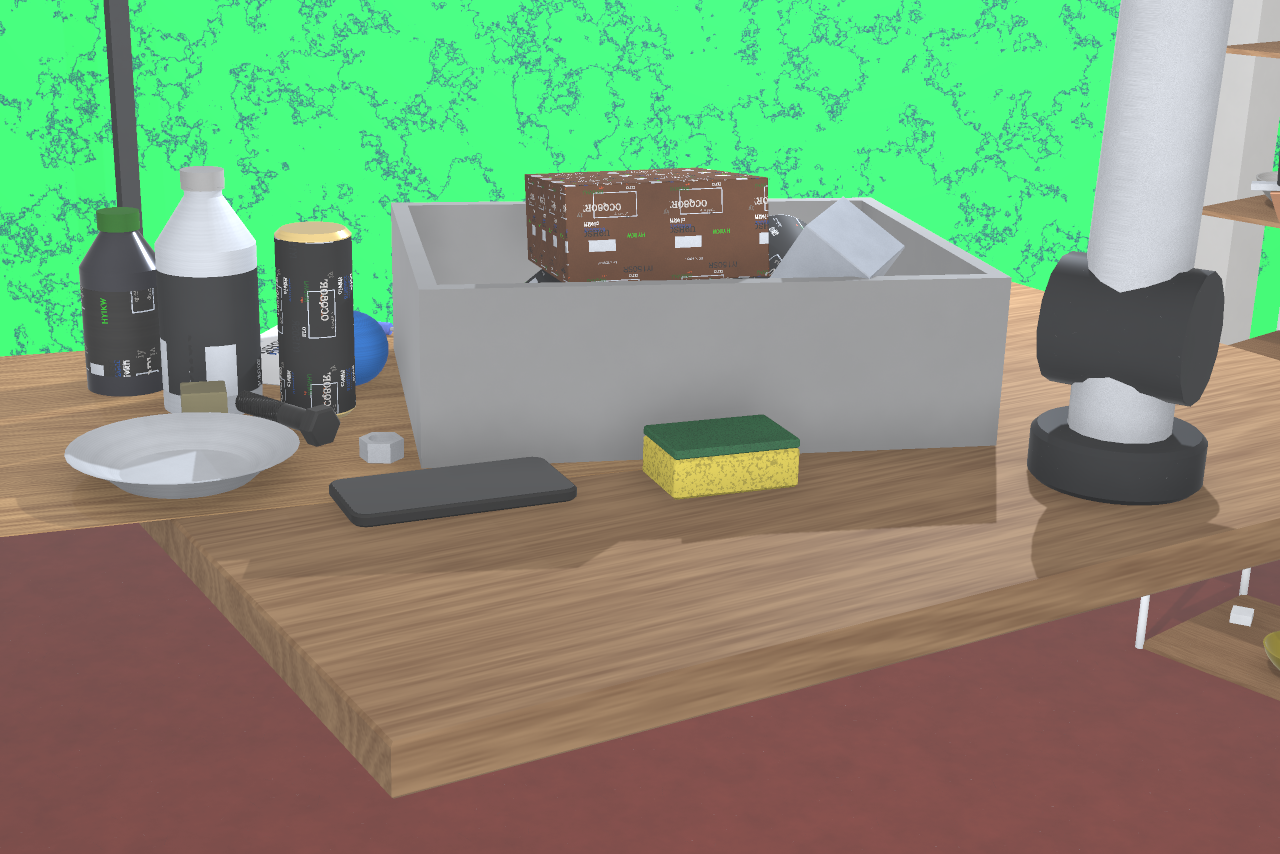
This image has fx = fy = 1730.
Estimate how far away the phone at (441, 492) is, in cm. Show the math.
Real size ~ 14.5 cm
Opposite edges: (338, 504), (566, 478)
Size in the image = sqrt((566 - 338)**2 + (504 - 478)**2) = 229 px
Depth = focal length * real size / size in the image = 1730 * 14.5 / 229 = 109.5 cm
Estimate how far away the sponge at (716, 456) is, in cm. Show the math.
Real size ~ 10.0 cm
Opposite edges: (643, 464), (798, 449)
Size in the image = sqrt((798 - 643)**2 + (464 - 449)**2) = 156 px
Depth = focal length * real size / size in the image = 1730 * 10.0 / 156 = 110.9 cm
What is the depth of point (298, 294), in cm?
119.5
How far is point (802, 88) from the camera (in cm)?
344.2
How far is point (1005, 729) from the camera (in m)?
2.377
